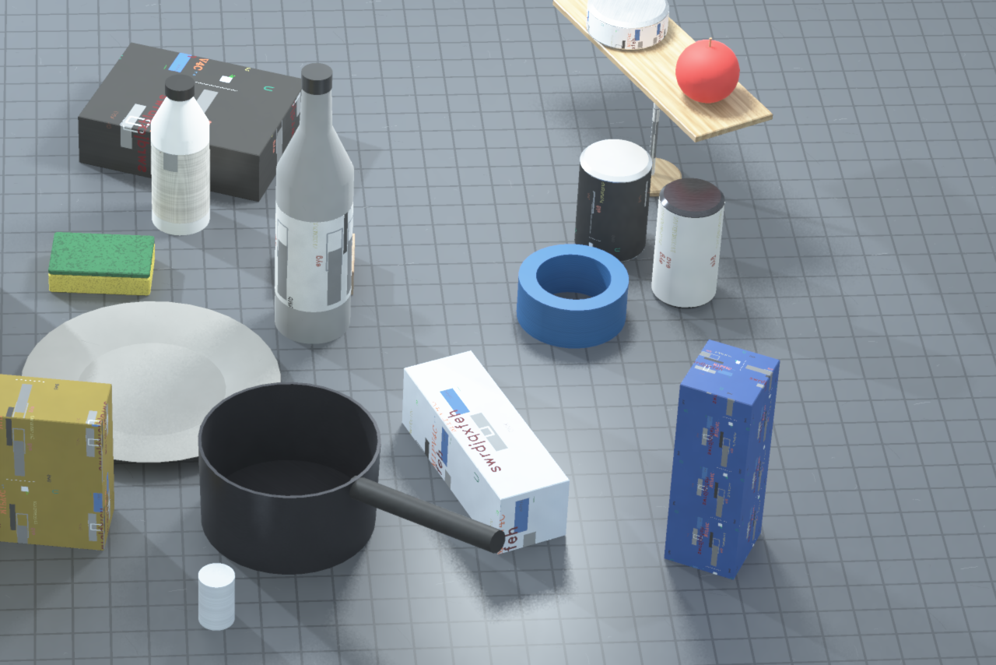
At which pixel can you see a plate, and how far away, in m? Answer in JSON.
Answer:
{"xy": [156, 370], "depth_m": 3.811}

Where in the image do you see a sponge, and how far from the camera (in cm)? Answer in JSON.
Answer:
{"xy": [101, 263], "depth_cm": 390.5}

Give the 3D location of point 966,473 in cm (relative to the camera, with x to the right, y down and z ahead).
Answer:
(45.4, 13.6, 374.6)

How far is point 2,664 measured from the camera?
11.392 ft

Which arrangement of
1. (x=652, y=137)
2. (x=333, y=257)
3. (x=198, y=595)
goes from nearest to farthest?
(x=198, y=595) < (x=333, y=257) < (x=652, y=137)

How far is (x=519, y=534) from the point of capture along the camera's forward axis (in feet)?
11.868

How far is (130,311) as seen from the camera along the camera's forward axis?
386.9cm

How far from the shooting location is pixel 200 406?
377.0cm

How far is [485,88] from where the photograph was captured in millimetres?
4235

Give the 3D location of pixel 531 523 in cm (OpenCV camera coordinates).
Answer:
(3.2, 17.9, 361.6)

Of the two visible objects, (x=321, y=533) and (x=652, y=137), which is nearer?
(x=321, y=533)

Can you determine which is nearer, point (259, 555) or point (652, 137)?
point (259, 555)

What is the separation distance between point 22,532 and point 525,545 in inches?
18.48

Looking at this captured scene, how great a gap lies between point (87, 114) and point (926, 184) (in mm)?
893

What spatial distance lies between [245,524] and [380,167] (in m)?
0.663

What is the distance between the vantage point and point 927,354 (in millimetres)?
3892

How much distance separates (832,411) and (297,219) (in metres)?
0.559

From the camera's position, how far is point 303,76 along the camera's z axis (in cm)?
370.2

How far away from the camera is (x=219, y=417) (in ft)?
11.924
